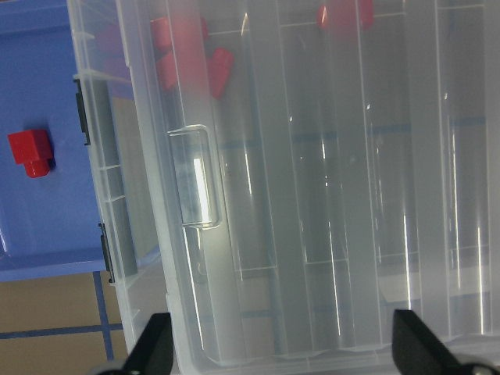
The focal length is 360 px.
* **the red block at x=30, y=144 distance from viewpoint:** 43.4 cm
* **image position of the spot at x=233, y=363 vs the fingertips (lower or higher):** lower
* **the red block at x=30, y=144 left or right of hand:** left
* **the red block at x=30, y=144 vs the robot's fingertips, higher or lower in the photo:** higher
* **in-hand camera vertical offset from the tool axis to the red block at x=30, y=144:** 7.9 cm up
